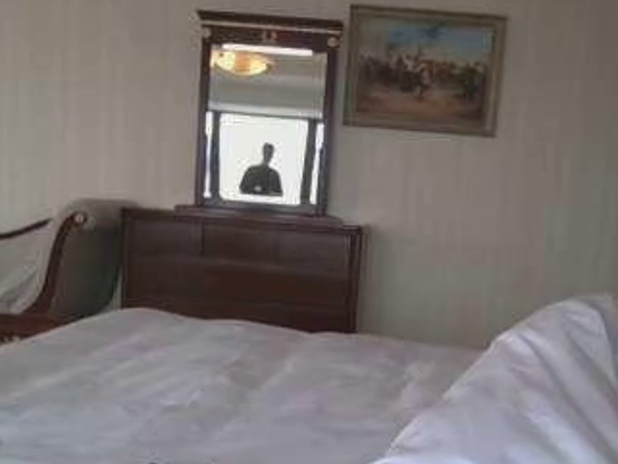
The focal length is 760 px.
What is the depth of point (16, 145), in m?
4.030
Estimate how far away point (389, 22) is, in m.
3.880
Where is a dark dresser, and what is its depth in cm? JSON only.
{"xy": [283, 270], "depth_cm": 362.9}
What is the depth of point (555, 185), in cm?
400.8
